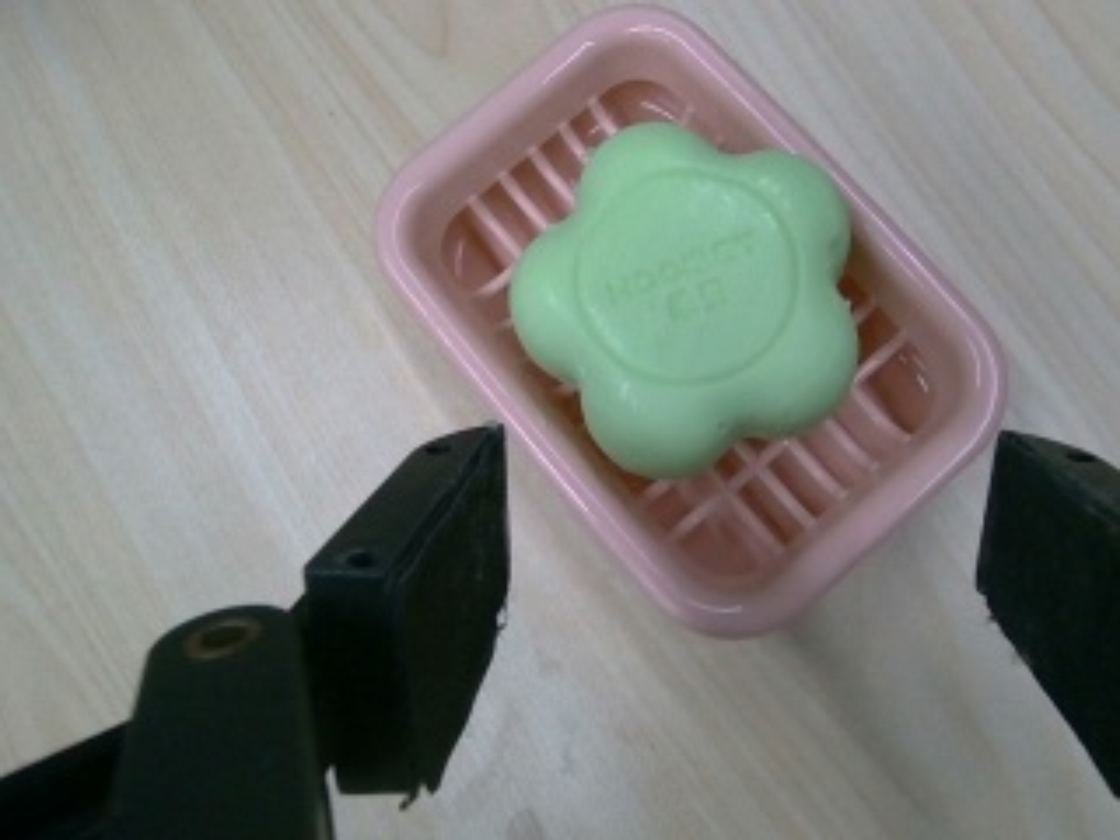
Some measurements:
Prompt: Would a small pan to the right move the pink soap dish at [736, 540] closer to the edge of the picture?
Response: No

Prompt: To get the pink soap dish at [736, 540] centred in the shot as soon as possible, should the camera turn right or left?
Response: Right

